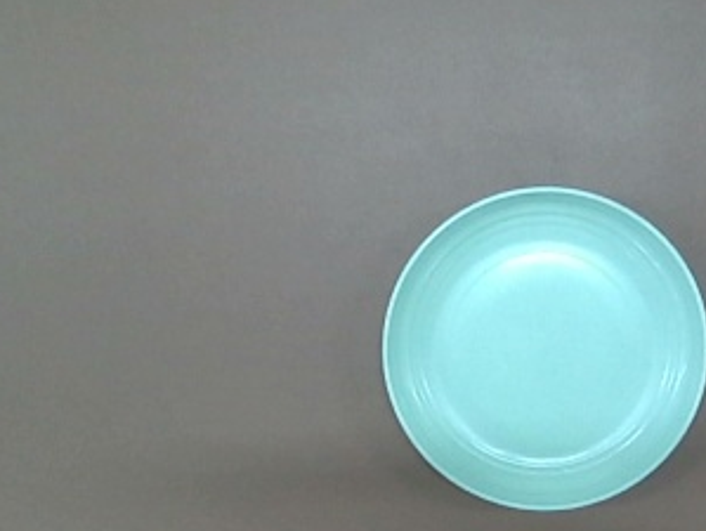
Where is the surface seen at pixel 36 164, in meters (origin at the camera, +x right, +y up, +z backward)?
(-0.195, 0.062, -0.612)

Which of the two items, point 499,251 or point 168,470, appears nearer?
point 499,251

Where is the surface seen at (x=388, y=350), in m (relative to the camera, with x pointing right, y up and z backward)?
(0.022, -0.052, -0.554)

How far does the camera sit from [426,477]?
22.71 inches

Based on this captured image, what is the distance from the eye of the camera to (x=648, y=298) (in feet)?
1.78

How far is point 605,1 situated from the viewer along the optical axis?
1.828 ft

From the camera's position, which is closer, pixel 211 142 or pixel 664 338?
pixel 664 338

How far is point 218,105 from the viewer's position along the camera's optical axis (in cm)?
59.4

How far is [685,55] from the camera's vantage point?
550 mm

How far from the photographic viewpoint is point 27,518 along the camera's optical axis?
0.62 metres

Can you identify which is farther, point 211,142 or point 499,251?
point 211,142

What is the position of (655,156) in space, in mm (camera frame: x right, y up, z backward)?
(186, 67, -554)

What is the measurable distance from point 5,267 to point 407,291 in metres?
0.26

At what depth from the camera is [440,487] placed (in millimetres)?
575

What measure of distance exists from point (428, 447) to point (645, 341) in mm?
149

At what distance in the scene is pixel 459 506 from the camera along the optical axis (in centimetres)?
57.4

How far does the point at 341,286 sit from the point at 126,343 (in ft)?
0.47

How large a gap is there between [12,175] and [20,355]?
113mm

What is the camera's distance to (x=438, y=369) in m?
0.56

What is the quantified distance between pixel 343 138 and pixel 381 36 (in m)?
0.07

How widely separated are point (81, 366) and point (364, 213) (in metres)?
0.21
